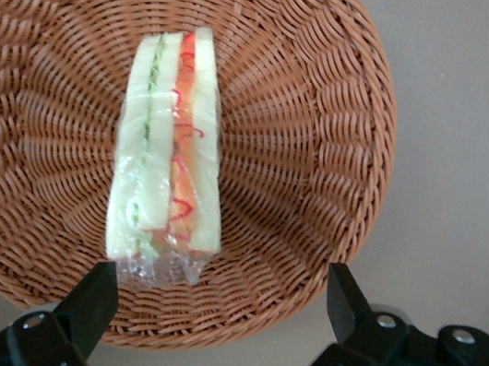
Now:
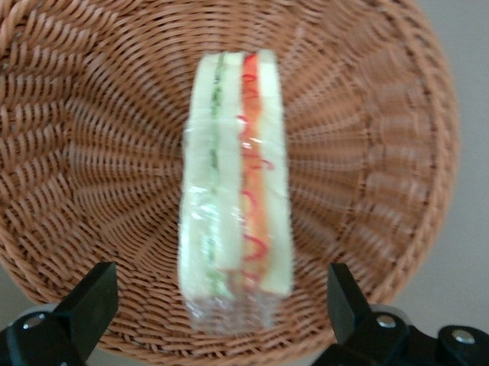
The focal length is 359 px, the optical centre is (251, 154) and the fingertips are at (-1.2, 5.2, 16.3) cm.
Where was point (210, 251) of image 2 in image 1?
[135, 214]
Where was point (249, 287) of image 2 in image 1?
[175, 245]
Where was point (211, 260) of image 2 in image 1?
[136, 221]
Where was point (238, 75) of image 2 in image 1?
[176, 53]
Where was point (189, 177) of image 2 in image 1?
[120, 148]
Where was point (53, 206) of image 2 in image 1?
[11, 198]
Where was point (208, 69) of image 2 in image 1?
[146, 50]
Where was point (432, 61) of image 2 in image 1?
[359, 24]
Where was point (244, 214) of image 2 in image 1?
[172, 178]
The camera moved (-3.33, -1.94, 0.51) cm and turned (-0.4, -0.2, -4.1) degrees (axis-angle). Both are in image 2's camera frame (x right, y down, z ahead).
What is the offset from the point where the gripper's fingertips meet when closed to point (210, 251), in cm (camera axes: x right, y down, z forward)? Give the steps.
In image 1: (135, 214)
Lens distortion: small
Without the rotation = (135, 214) rotated by (0.4, 0.2, 4.1) degrees = (133, 203)
Disparity in x = 133 - 210 = -77 px
Pixels from centre = 133 - 251 = -118 px
Depth = (focal length * move right - pixels from centre * move ahead) / disparity = (359 * (-3.33) - (-118) * 0.51) / (-77) = (-1195.47 - (-60.18)) / (-77) = -1135.29 / (-77) = 14.7 cm
Right of the camera = (x - centre x) * depth / focal length = (210 - 251) * 14.7 / 359 = -1.7 cm
Down from the camera = (y - centre y) * depth / focal length = (251 - 154) * 14.7 / 359 = 4.0 cm
Offset = (right, down, depth) - fingertips = (-1.7, 4.0, 14.7) - (-1.2, 5.2, 16.3) = (-0.5, -1.2, -1.6) cm
Would closing now pinch that exact spot? maybe
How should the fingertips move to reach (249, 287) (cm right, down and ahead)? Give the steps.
In image 1: (175, 245)
Lens distortion: small
Without the rotation = (175, 245) rotated by (0.4, 0.2, 4.1) degrees = (170, 237)
Disparity in x = 170 - 249 = -79 px
Pixels from centre = 170 - 251 = -81 px
Depth = (focal length * move right - pixels from centre * move ahead) / disparity = (359 * (-3.33) - (-81) * 0.51) / (-79) = (-1195.47 - (-41.31)) / (-79) = -1154.16 / (-79) = 14.6 cm
Right of the camera = (x - centre x) * depth / focal length = (249 - 251) * 14.6 / 359 = -0.1 cm
Down from the camera = (y - centre y) * depth / focal length = (287 - 154) * 14.6 / 359 = 5.4 cm
Offset = (right, down, depth) - fingertips = (-0.1, 5.4, 14.6) - (-1.2, 5.2, 16.3) = (1.1, 0.2, -1.7) cm
Would closing now pinch that exact spot? yes
